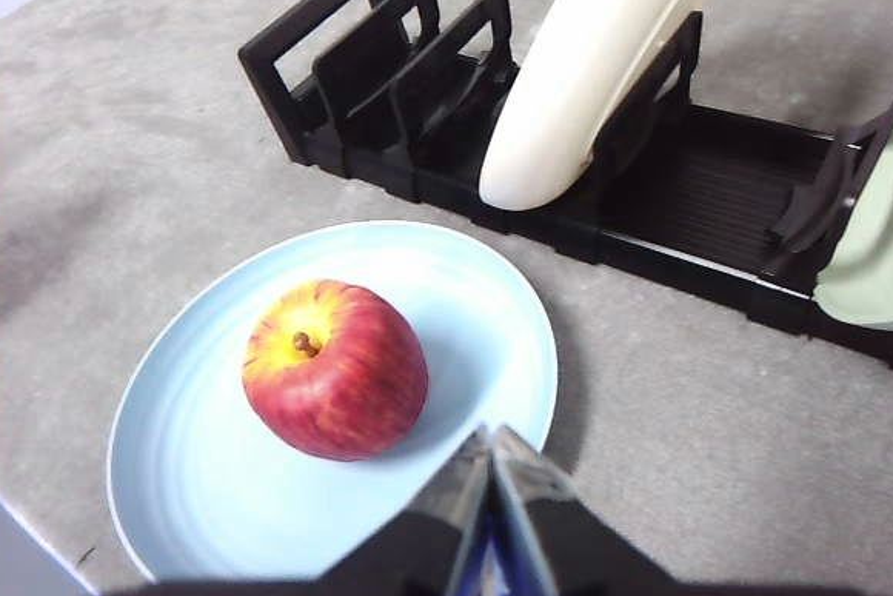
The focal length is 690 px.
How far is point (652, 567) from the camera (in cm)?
8.4
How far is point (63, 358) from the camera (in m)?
0.373
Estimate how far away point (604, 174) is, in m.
0.316
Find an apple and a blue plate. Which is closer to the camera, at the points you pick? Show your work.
Apple: pixel (334, 376), depth ≈ 25.3 cm
Blue plate: pixel (211, 498), depth ≈ 29.8 cm
Compare the depths: 25.3 < 29.8
Closer: apple
